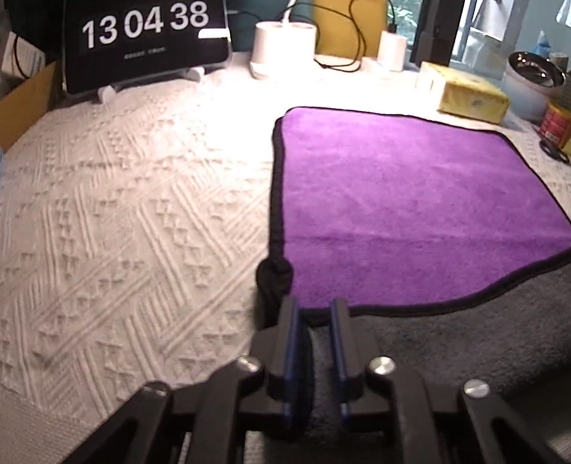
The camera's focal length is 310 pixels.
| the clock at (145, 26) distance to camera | 32.7 cm |
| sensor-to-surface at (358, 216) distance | 20.0 cm |
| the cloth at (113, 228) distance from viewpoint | 18.5 cm |
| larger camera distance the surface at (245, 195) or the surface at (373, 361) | the surface at (245, 195) |
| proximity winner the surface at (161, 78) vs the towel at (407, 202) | the towel at (407, 202) |
